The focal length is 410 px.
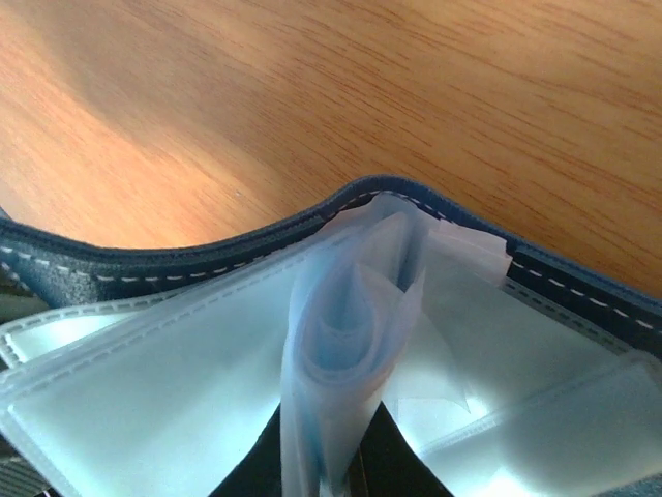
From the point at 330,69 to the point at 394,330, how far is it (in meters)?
0.055

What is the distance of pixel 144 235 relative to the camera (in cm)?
19.0

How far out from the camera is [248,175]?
11.9 cm

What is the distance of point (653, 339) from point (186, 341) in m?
0.076

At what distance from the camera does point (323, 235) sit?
7.5 cm

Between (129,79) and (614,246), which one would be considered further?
(129,79)

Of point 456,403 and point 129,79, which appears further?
point 129,79

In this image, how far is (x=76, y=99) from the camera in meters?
0.171

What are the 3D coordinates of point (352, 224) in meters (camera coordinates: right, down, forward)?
(0.004, -0.004, 0.075)

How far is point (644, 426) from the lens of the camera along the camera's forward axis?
6.6 centimetres

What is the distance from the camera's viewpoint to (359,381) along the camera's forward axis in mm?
66

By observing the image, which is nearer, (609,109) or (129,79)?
(609,109)

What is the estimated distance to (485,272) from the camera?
71 millimetres

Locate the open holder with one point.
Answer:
(125, 260)

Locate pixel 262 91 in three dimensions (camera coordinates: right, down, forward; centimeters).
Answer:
(-1.6, -3.8, 10.1)

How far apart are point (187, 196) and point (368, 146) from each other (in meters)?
0.084

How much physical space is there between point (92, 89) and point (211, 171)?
7.2 centimetres

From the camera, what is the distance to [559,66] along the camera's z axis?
0.199ft
